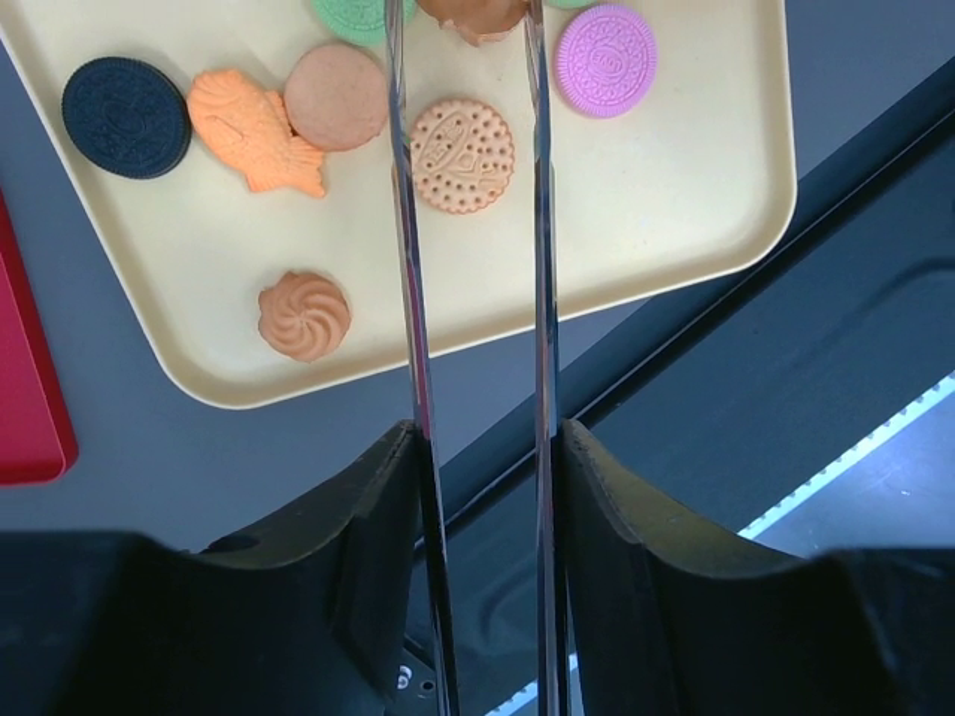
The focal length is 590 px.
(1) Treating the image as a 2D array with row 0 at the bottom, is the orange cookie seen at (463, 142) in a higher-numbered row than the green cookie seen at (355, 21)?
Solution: no
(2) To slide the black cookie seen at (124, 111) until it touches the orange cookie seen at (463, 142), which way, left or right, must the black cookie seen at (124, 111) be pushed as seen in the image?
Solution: right
